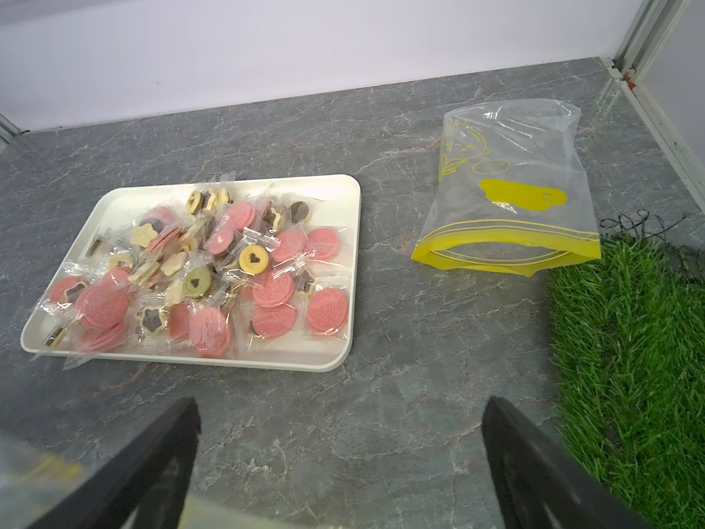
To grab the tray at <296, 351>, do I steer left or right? left
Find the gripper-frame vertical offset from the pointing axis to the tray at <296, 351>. 14.9 cm down
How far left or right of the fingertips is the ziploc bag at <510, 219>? 15.3 cm to the right
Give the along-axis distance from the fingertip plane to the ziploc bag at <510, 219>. ~20.2 cm
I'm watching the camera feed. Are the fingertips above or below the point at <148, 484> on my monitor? above
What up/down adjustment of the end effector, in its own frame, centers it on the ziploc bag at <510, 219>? 2.6 cm down
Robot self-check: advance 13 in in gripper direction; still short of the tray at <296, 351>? no
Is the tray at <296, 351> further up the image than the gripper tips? yes
